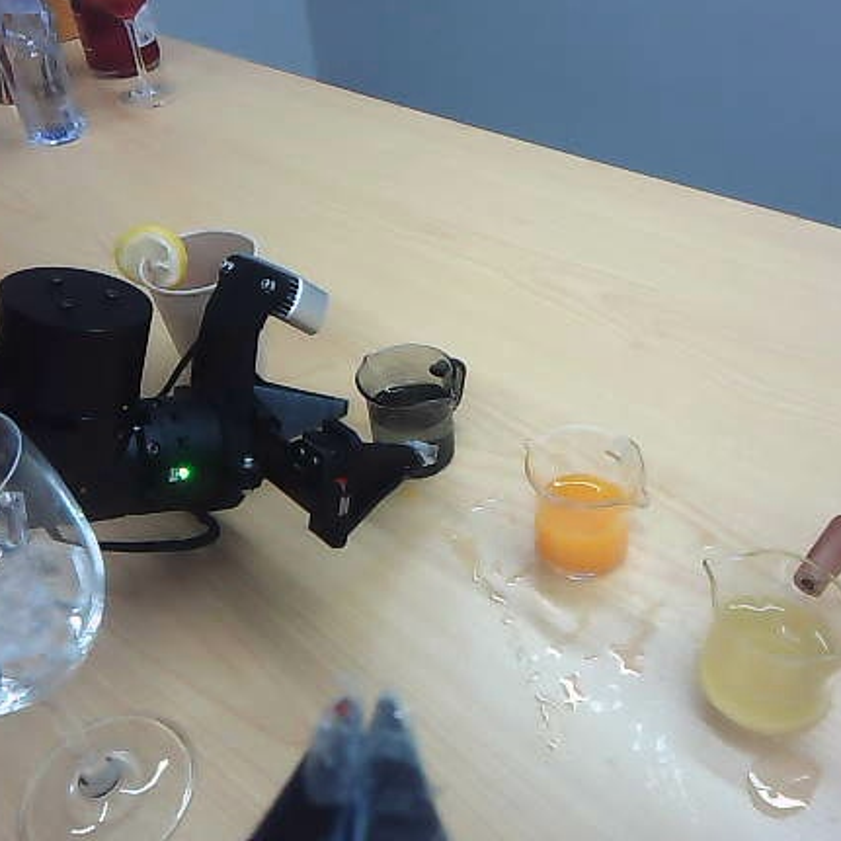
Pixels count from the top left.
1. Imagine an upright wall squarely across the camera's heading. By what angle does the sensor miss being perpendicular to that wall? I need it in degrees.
approximately 48°
